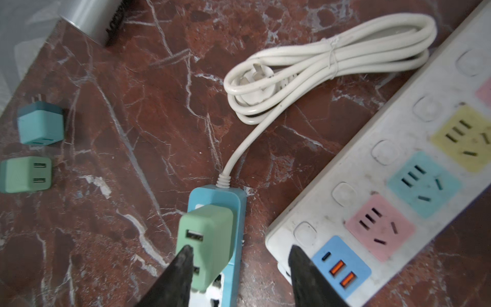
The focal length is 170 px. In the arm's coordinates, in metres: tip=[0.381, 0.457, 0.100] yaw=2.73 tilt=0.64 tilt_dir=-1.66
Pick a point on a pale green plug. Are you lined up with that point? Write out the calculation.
Pale green plug: at (204, 239)
Going straight down, the gripper lands at: (256, 219)
Offset right in the image ≈ -0.022 m
Offset up in the image ≈ 0.003 m
Image right, in the arm's axes = (cos(yaw), sin(yaw)) = (cos(2.73), sin(2.73)) = (-0.916, 0.400)
Image up, in the arm's axes = (-sin(yaw), cos(yaw)) = (-0.400, -0.916)
Move = offset right × image right + offset up × image up = -0.022 × (-0.916, 0.400) + 0.003 × (-0.400, -0.916) = (0.019, -0.012) m
Goal = tip + move = (0.381, 0.457) + (0.019, -0.012) = (0.400, 0.445) m
Length of the move = √(0.019² + (-0.012)²) = 0.022 m
Lined up (within 0.02 m)? 0.022 ≥ 0.02, so no
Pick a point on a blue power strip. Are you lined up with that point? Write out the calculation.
Blue power strip: at (236, 207)
Going straight down, the gripper lands at: (256, 219)
Offset right in the image ≈ -0.013 m
Offset up in the image ≈ 0.015 m
Image right, in the arm's axes = (cos(yaw), sin(yaw)) = (cos(2.73), sin(2.73)) = (-0.916, 0.400)
Image up, in the arm's axes = (-sin(yaw), cos(yaw)) = (-0.400, -0.916)
Move = offset right × image right + offset up × image up = -0.013 × (-0.916, 0.400) + 0.015 × (-0.400, -0.916) = (0.006, -0.019) m
Goal = tip + move = (0.381, 0.457) + (0.006, -0.019) = (0.387, 0.438) m
Length of the move = √(0.006² + (-0.019)²) = 0.01992 m
Lined up (within 0.02 m)? 0.01992 < 0.02, so yes
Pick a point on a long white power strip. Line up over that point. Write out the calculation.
Long white power strip: at (398, 159)
Going straight down, the gripper lands at: (256, 219)
Offset right in the image ≈ 0.111 m
Offset up in the image ≈ 0.050 m
Image right, in the arm's axes = (cos(yaw), sin(yaw)) = (cos(2.73), sin(2.73)) = (-0.916, 0.400)
Image up, in the arm's axes = (-sin(yaw), cos(yaw)) = (-0.400, -0.916)
Move = offset right × image right + offset up × image up = 0.111 × (-0.916, 0.400) + 0.050 × (-0.400, -0.916) = (-0.122, -0.001) m
Goal = tip + move = (0.381, 0.457) + (-0.122, -0.001) = (0.259, 0.456) m
Length of the move = √((-0.122)² + (-0.001)²) = 0.122 m
Lined up before moving (within 0.02 m)? 0.122 ≥ 0.02, so no
